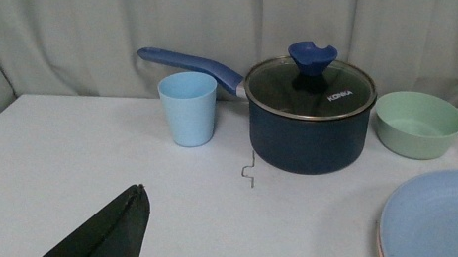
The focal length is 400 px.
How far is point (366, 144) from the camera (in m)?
0.560
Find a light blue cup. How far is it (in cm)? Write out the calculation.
Pixel: (198, 125)
Opposite edges: (187, 72), (187, 146)
Apparent size = 146 - 72 = 74 px
Actual size ~ 10.3 cm
Depth = focal length * actual size / apparent size = 400 * 10.3 / 74 = 55.7 cm
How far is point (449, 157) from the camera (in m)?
0.539
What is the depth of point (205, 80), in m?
0.548
